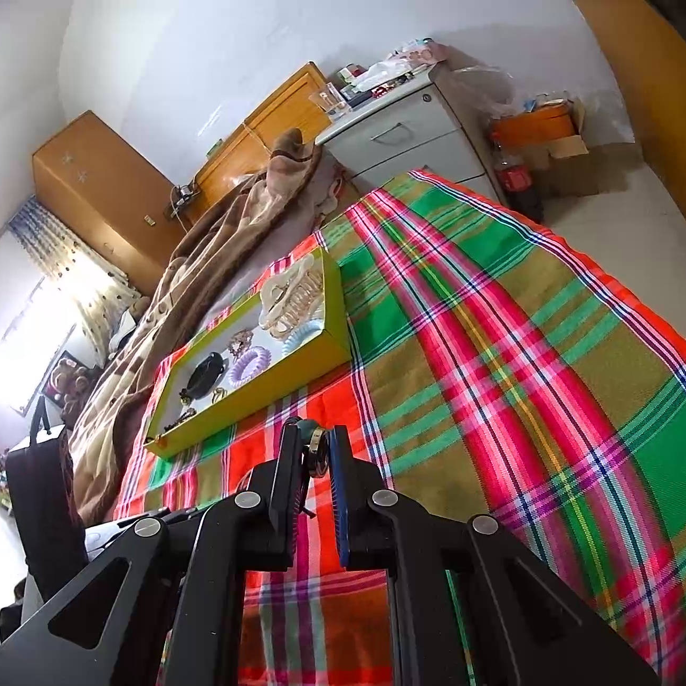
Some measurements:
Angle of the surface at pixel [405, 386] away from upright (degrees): 90°
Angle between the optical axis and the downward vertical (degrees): 55°
